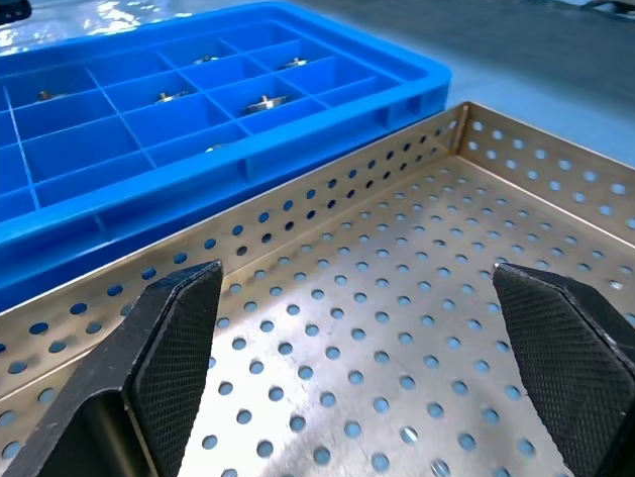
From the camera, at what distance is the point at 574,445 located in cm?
7.1

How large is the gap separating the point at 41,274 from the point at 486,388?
18.8cm

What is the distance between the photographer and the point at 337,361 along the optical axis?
0.174 meters

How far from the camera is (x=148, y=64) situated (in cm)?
32.9

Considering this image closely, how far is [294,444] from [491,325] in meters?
0.103

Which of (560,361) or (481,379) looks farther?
(481,379)

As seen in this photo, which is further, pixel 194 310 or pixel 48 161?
pixel 48 161

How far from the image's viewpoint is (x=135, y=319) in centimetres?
7.0

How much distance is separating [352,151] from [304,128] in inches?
1.56

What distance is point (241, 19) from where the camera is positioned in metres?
0.355

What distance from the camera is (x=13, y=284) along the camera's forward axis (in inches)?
6.02

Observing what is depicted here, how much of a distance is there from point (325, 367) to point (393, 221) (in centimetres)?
10.3

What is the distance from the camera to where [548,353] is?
0.081 m

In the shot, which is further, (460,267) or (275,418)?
(460,267)

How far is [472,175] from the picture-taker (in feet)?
0.884

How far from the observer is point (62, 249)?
16.2cm

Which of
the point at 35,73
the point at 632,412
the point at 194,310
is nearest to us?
the point at 632,412

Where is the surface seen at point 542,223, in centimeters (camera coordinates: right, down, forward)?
(13.2, -0.9, 23.3)

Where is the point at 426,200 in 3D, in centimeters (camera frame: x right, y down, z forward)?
(6.9, -2.4, 25.2)

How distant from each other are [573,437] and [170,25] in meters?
0.373

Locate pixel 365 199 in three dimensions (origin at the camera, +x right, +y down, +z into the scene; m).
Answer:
(0.031, -0.025, 0.253)

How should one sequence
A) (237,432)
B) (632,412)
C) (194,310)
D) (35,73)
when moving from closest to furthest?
(632,412) → (194,310) → (237,432) → (35,73)

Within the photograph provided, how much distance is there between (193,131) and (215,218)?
0.400ft
